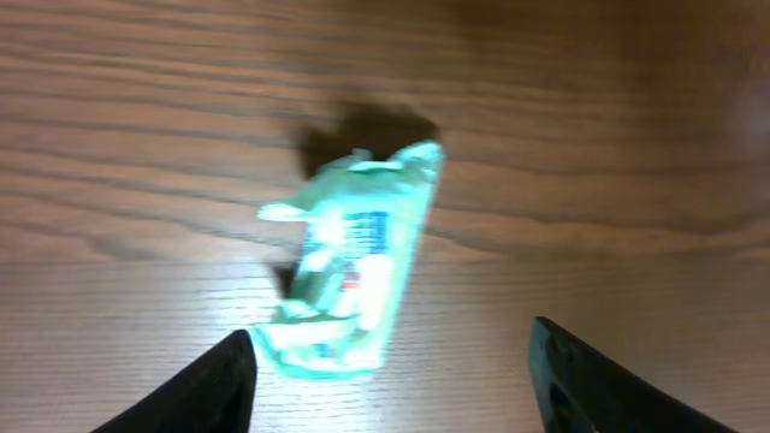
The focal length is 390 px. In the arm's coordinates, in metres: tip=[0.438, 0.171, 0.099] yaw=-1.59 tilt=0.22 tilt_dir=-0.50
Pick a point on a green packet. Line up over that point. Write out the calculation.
Green packet: at (362, 203)
Going straight down, the gripper lands at: (365, 265)
Offset right in the image ≈ 0.000 m
Offset up in the image ≈ 0.025 m
Image right, in the arm's axes = (cos(yaw), sin(yaw)) = (cos(-1.59), sin(-1.59)) = (-0.019, -1.000)
Image up, in the arm's axes = (-sin(yaw), cos(yaw)) = (1.000, -0.019)
Move = offset right × image right + offset up × image up = 0.000 × (-0.019, -1.000) + 0.025 × (1.000, -0.019) = (0.025, 0.000) m
New position = tip + move = (0.438, 0.171) + (0.025, 0.000) = (0.463, 0.171) m
Length of the move = √(0.025² + 0.000²) = 0.025 m
Lined up before moving (within 0.02 m)? 0.025 ≥ 0.02, so no
